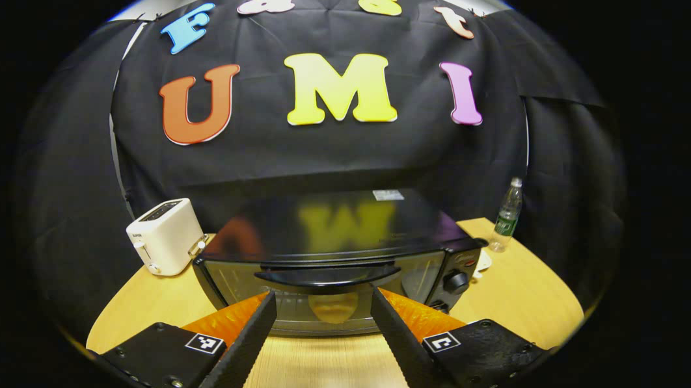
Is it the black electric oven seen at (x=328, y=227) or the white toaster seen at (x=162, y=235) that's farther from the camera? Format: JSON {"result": "white toaster"}
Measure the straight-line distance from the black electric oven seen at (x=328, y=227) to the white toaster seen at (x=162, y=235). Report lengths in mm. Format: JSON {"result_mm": 363}
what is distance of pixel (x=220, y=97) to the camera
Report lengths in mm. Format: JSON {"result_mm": 458}
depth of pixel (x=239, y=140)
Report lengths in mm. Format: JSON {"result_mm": 500}
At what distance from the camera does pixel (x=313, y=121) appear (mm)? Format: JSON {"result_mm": 523}
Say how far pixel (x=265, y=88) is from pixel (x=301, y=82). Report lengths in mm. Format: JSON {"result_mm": 101}
